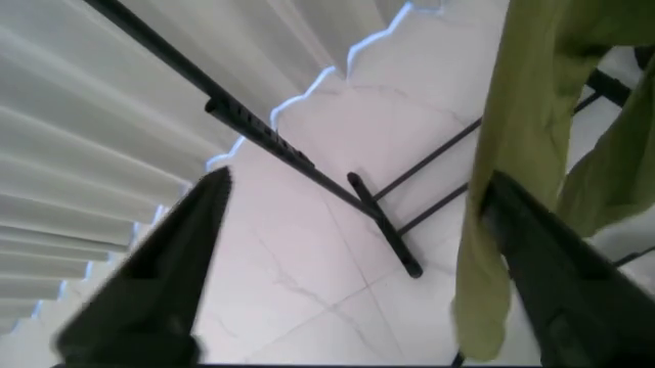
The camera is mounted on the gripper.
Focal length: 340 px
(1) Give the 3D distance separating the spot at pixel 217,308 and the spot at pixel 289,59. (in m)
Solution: 0.97
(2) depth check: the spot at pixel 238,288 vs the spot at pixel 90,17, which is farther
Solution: spot at pixel 238,288
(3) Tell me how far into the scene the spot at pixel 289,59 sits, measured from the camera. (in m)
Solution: 1.24
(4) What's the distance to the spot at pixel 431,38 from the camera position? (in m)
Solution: 1.22
